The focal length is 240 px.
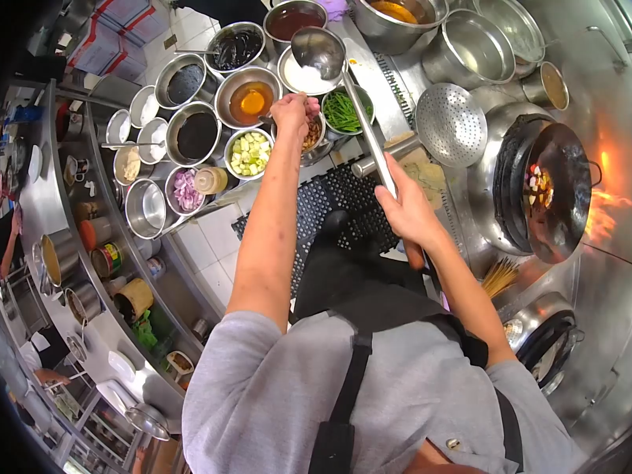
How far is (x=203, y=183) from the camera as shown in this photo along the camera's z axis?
442 millimetres

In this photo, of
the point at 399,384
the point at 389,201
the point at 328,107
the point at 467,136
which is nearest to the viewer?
the point at 399,384

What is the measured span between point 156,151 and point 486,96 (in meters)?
0.99

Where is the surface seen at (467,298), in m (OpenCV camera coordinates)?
(0.230, 0.097, 0.312)

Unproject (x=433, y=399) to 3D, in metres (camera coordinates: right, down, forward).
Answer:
(0.111, 0.164, 0.180)

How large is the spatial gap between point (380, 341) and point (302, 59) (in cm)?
56.1

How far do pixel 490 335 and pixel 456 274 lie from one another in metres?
0.12

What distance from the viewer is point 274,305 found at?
315 millimetres

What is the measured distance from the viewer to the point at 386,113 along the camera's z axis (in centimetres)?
53.3

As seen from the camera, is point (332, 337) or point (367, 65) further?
point (367, 65)

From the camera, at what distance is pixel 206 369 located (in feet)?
0.72

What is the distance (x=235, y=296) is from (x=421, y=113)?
1.975 ft

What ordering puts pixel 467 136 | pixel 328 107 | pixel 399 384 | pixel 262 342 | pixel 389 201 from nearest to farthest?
pixel 399 384, pixel 262 342, pixel 389 201, pixel 328 107, pixel 467 136

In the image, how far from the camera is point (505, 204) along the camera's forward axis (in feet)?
1.71

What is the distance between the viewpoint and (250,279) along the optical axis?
339 millimetres

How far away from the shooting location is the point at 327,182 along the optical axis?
1273 mm

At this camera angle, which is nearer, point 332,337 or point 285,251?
point 332,337

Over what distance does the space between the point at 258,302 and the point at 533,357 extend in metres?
1.07

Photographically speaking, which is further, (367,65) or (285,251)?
(367,65)

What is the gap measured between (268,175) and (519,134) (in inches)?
26.28

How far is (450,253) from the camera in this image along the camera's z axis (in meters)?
0.32

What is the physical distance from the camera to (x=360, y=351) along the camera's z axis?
0.23 m

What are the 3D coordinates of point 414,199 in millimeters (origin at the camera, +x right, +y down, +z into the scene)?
(145, -56, 334)
